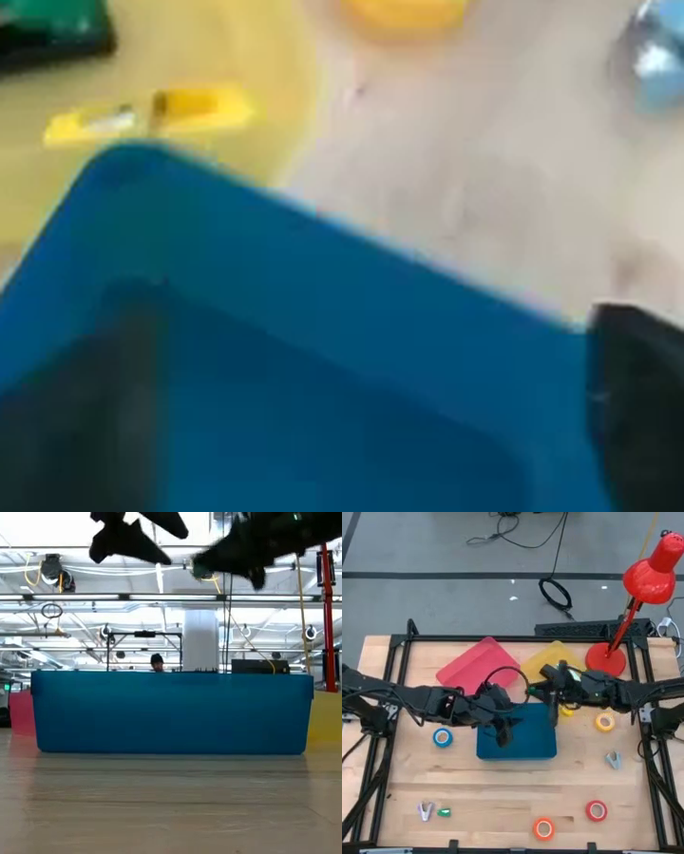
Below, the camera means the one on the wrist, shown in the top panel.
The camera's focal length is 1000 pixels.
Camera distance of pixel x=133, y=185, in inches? about 12.6 in
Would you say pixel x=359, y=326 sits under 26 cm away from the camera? no
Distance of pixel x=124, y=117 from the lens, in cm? about 36.7 cm
